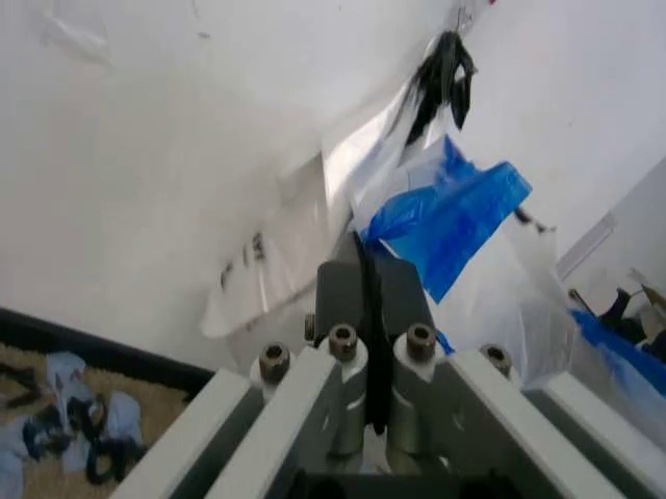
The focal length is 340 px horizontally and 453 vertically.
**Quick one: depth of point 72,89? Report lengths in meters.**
It's about 0.36 meters away.

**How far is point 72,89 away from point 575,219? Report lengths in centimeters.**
roughly 84 centimeters

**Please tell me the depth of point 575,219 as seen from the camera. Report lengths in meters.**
Point 575,219 sits about 0.68 meters away.

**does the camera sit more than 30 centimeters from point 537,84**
Yes.

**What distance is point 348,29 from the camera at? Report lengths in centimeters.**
Somewhere near 40 centimeters.

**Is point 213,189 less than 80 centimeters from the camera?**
Yes.

